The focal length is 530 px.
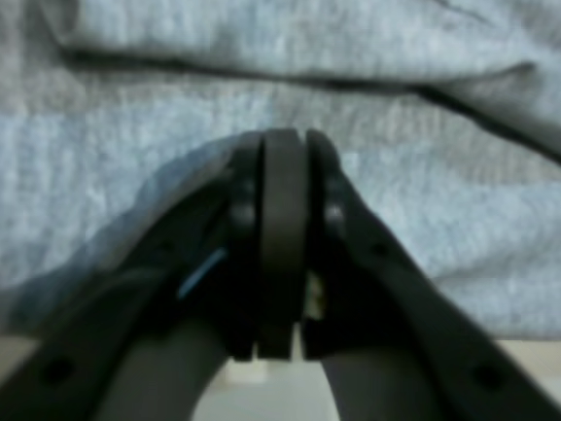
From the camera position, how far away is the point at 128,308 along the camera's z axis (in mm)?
72

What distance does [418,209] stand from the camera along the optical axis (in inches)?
5.92

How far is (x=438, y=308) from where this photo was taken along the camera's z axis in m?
0.07

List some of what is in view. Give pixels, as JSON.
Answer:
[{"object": "T-shirt", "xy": [428, 38]}]

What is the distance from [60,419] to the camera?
0.06m

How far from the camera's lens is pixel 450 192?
156 millimetres

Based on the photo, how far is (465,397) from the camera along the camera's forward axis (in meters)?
0.06
